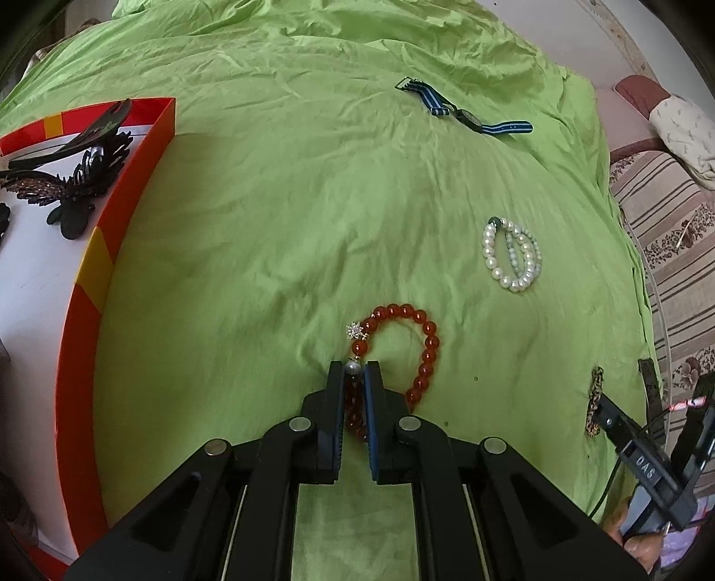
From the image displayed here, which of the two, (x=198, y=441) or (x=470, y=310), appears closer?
(x=198, y=441)

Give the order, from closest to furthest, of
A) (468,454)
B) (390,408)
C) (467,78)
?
(468,454) < (390,408) < (467,78)

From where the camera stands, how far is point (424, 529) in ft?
0.141

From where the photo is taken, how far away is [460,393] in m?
0.131

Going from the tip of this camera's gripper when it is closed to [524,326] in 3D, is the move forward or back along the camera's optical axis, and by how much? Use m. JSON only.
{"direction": "forward", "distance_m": 0.042}

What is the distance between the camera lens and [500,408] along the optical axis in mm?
136

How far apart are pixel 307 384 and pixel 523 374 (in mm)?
140

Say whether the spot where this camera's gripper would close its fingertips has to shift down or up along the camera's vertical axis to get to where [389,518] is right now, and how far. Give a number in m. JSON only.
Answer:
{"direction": "down", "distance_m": 0.059}

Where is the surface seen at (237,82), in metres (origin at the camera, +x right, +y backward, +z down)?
(-0.107, -0.173, -0.196)

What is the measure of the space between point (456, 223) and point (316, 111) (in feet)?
0.470

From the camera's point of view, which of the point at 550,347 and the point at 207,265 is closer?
the point at 207,265

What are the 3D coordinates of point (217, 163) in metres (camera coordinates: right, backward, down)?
(-0.081, -0.133, -0.080)

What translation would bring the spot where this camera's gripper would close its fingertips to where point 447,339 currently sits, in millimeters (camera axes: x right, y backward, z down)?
(50, -12, -13)

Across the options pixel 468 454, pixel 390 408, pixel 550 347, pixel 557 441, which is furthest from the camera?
pixel 550 347

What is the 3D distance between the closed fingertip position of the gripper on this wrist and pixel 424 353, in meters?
0.036

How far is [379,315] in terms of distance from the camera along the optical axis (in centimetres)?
13.1

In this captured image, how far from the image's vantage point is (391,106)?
22.7 centimetres

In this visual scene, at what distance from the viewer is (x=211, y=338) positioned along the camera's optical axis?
3.88 inches

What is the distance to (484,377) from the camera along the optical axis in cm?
14.2

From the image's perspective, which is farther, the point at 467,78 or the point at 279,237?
the point at 467,78

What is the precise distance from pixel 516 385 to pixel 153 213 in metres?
0.232

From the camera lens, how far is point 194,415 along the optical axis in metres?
0.084

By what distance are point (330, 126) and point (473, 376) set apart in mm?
198

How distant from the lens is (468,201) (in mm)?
206

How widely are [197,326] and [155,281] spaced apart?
30 mm

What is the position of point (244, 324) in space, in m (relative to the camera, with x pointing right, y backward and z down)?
(-0.046, -0.106, 0.011)

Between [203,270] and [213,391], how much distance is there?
5.3 cm
